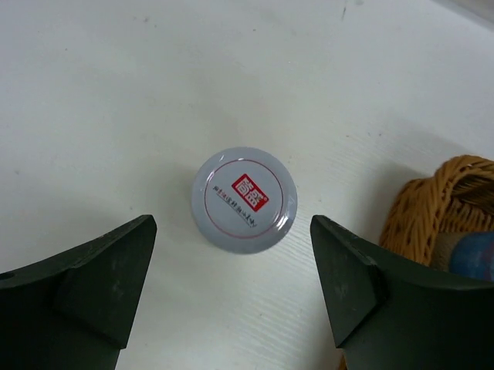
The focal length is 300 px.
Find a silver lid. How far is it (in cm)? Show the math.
Position in the image: (244, 192)
Endpoints: (244, 147), (244, 253)
Apparent size = 253 − 147 = 106 px
Physical size ≈ 6.0 cm
Depth = focal length × physical size / apparent size = 300 × 6.0 / 106 = 17.0 cm
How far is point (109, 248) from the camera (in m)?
0.102
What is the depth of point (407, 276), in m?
0.071
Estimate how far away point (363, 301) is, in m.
0.085
